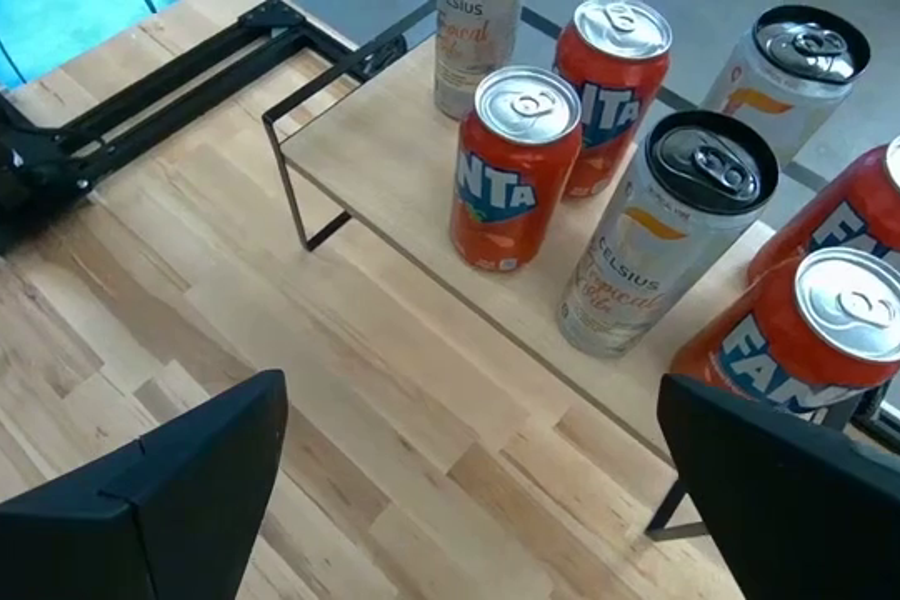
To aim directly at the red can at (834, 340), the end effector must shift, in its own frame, down.
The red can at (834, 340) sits 19.0 cm from the gripper's fingertips.
